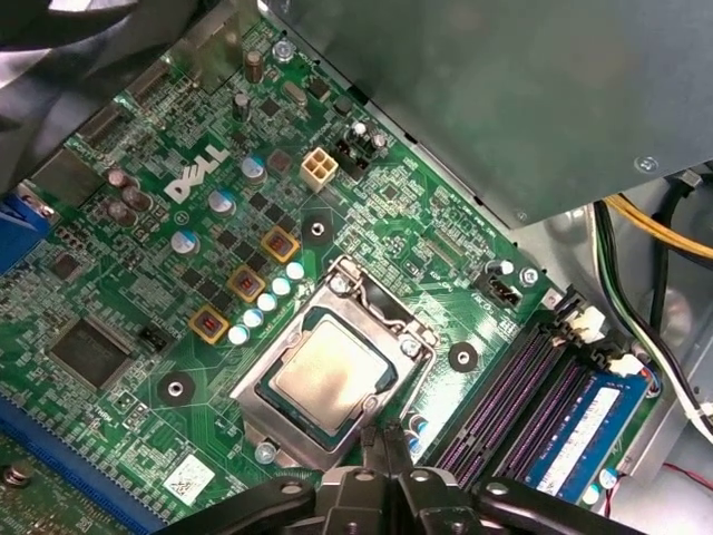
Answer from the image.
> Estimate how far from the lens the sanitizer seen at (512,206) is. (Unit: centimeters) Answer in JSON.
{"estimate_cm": null}
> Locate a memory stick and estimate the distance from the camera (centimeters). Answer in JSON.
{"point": [579, 429], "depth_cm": 16.2}
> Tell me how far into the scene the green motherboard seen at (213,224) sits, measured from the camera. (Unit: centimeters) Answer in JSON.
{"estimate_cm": 16.3}
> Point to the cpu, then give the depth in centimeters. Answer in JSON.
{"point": [329, 373], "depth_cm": 15.9}
